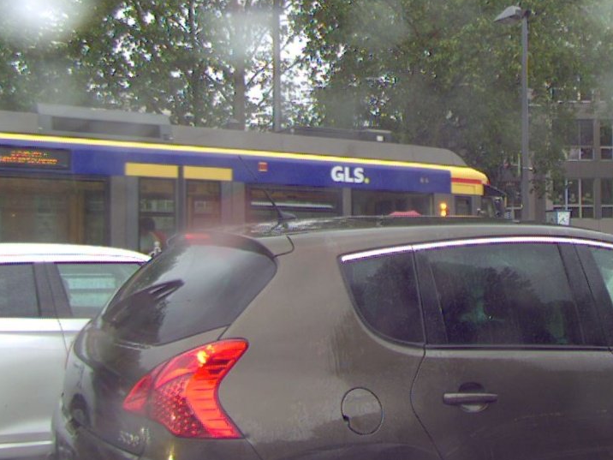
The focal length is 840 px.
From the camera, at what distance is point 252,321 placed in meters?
2.70

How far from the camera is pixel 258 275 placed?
2700 mm

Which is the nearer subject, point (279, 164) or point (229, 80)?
point (279, 164)

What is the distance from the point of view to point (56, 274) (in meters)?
5.74

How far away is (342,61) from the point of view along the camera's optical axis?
45866 millimetres

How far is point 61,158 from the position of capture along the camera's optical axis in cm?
1138

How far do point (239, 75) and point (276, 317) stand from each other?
36595mm

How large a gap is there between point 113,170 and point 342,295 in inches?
366

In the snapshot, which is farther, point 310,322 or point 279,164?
point 279,164

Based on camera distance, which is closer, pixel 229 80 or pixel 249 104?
pixel 229 80

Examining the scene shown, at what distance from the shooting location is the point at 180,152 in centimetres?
1211

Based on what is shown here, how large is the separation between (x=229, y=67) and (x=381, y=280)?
114 ft

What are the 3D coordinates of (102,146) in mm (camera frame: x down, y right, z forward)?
(-1078, -2728, 11671)

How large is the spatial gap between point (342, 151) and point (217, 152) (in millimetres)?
2140

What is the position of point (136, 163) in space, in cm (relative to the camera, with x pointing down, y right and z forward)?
(-88, -232, 1184)

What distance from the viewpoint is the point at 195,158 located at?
40.2 feet

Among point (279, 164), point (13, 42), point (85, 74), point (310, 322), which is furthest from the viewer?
point (13, 42)

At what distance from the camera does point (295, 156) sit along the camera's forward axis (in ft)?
42.5

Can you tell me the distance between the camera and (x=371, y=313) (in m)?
2.78

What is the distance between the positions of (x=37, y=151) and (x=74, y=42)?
2717cm

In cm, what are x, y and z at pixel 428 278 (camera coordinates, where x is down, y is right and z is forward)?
(16, 43, 290)

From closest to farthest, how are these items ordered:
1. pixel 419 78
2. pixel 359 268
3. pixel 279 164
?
pixel 359 268
pixel 279 164
pixel 419 78

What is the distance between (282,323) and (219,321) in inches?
8.3
